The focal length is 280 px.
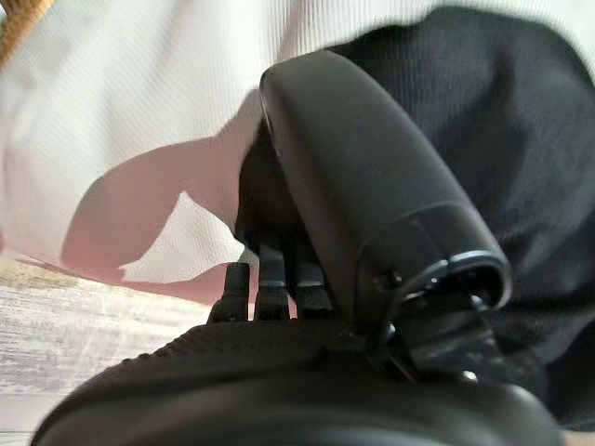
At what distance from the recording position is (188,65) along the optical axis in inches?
7.04

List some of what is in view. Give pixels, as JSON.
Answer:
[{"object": "black garment", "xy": [521, 122]}]

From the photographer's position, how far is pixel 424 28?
0.110 metres
